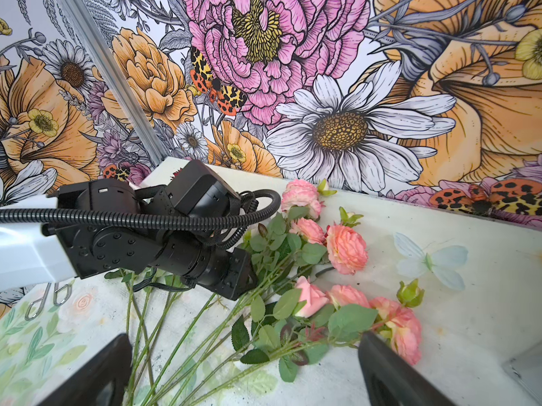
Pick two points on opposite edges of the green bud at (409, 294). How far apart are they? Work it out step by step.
Physical span: about 3.7 cm
Edges: (406, 307), (414, 279)
Apparent span = sqrt((414 - 406)^2 + (307 - 279)^2) = 29 px
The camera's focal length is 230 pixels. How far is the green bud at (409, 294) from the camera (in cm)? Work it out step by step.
Distance from the camera = focal length * physical span / apparent span = 230 * 3.7 / 29 = 29.3 cm
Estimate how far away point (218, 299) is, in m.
0.427
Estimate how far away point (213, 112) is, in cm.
59.0
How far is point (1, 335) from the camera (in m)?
0.489
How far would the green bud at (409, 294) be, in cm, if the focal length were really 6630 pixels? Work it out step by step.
Distance from the camera = focal length * physical span / apparent span = 6630 * 3.7 / 29 = 845.9 cm
